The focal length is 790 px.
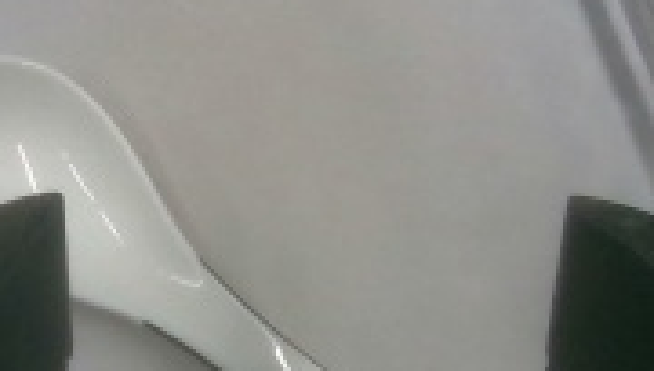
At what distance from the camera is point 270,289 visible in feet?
0.60

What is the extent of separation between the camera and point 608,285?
0.09 metres

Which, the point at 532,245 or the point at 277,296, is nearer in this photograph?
the point at 277,296

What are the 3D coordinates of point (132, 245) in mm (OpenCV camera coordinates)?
(-44, 14, 176)

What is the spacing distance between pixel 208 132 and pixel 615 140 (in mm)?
109

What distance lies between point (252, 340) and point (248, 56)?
7.4cm

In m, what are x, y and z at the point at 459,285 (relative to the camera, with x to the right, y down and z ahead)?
(0.031, 0.024, 0.194)

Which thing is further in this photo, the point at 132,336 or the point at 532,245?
the point at 532,245

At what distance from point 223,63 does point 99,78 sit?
3.2 cm

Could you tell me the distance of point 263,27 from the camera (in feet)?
0.68

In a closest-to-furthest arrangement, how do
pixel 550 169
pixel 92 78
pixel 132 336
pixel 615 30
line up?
pixel 132 336 < pixel 92 78 < pixel 550 169 < pixel 615 30

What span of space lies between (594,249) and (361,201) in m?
0.11

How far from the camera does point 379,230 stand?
0.638 feet

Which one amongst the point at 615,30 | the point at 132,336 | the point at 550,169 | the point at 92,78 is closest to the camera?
the point at 132,336

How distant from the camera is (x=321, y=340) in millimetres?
181

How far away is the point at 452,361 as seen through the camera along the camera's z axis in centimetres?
18.6

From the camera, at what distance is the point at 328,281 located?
0.19 metres

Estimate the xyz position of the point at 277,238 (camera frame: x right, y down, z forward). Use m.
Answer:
(-0.012, 0.013, 0.188)

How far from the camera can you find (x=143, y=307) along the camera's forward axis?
170 millimetres

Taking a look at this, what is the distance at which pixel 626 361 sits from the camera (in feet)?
0.28

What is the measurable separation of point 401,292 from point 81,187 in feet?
0.26

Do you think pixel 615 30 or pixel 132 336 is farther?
pixel 615 30
